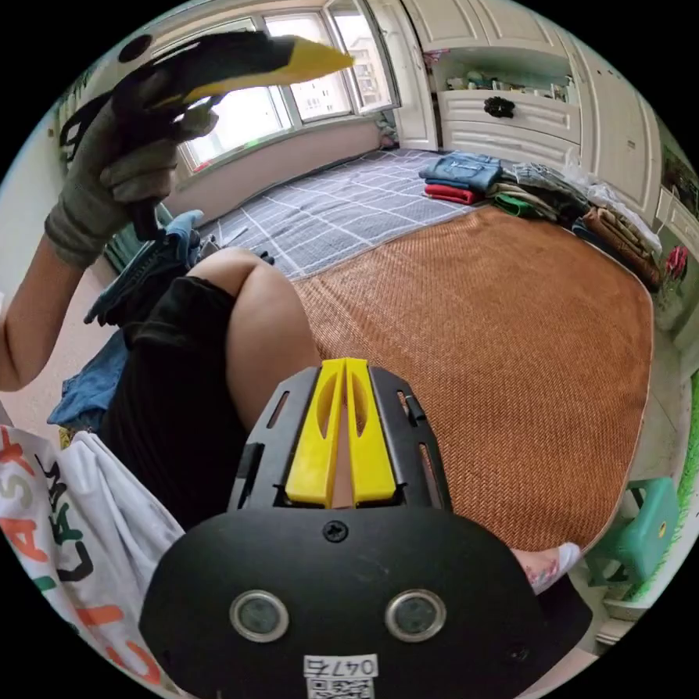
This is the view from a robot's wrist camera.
Taking depth into account, point (451, 418) and point (501, 278) are 12.7 inches apart.
Between point (522, 326) and point (300, 295), the distance is 16.2 inches.
Point (451, 418) lies at roughly 9.2 inches from the camera.
